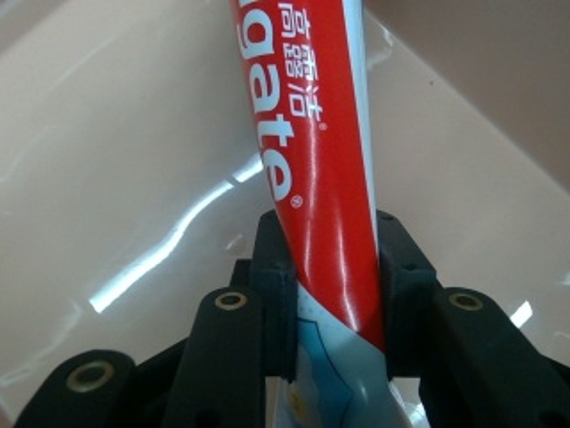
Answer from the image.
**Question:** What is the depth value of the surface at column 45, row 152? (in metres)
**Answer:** about 0.183 metres

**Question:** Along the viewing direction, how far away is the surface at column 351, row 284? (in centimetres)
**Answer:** about 7.8 centimetres

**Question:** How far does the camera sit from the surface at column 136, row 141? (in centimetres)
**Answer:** about 18.1 centimetres

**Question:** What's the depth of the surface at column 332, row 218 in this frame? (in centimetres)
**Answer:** about 7.9 centimetres

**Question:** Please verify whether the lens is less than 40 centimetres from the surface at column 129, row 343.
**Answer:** yes

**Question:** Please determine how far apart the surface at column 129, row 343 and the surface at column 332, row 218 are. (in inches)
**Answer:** about 5.2 inches

